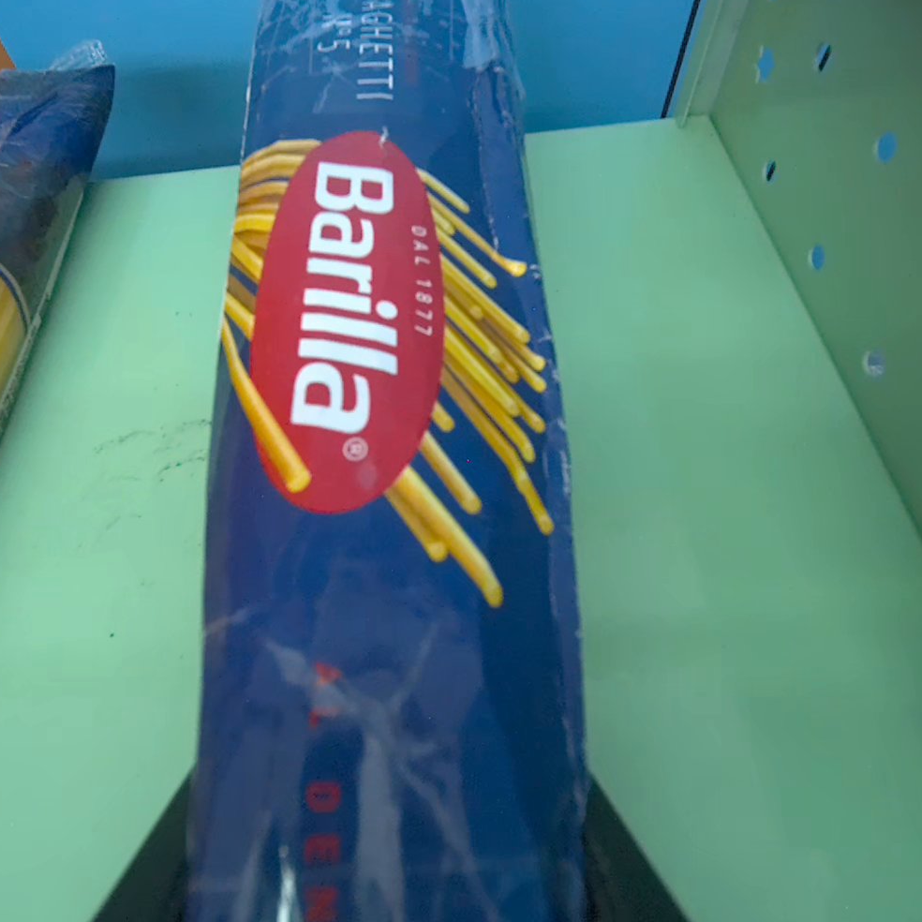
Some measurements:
remaining TCP advance to the navy Barilla packet seen at <378, 402> in centimeters? Number only. -> 1.1
Say the move that gets the fingers lined up with the navy Barilla packet seen at <378, 402>. [centimeters] Number only. Use signs: + is right and down. -> [-0.1, -5.1]
